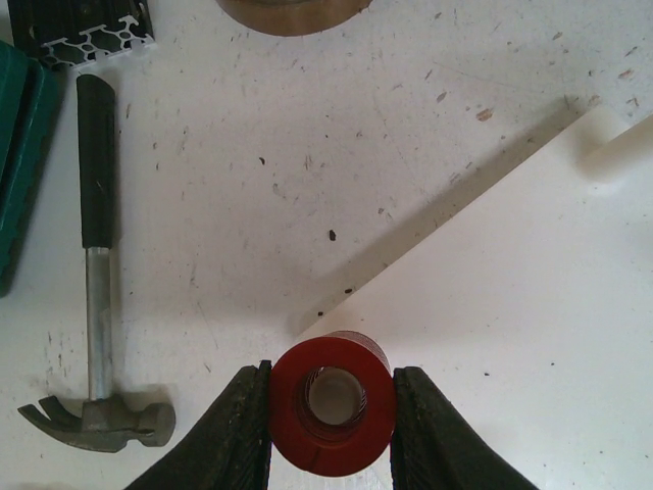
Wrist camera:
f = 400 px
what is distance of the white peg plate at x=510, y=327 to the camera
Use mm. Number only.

153

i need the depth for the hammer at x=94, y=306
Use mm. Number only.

174

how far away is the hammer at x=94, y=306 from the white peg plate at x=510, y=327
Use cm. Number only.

17.6

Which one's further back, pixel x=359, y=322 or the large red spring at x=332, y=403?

pixel x=359, y=322

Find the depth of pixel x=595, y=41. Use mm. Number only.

168

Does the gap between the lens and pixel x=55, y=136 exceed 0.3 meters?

no

